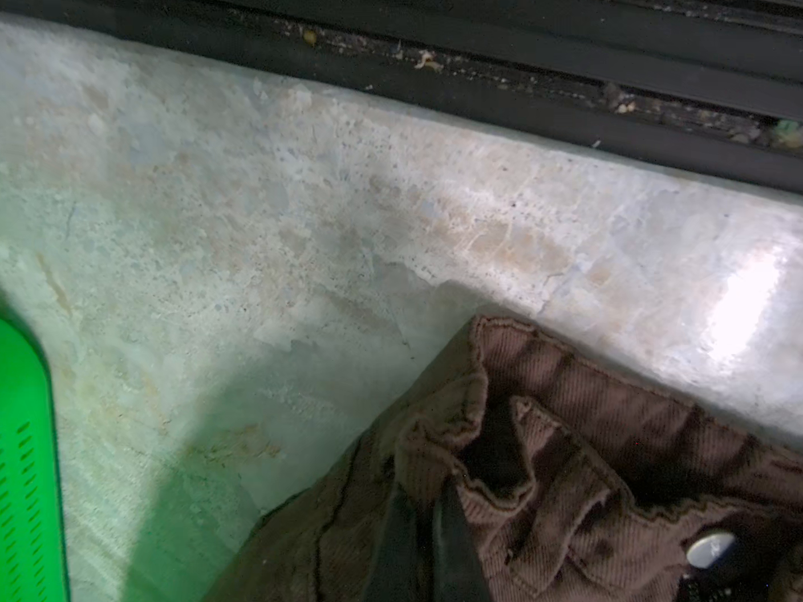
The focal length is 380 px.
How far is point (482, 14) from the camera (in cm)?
15.5
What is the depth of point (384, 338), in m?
0.147
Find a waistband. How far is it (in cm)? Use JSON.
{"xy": [571, 417], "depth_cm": 13.4}
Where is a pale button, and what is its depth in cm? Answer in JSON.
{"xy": [710, 548], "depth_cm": 12.9}
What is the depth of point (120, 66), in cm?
14.1
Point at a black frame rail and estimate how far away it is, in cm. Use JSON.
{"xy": [571, 62], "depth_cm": 13.1}
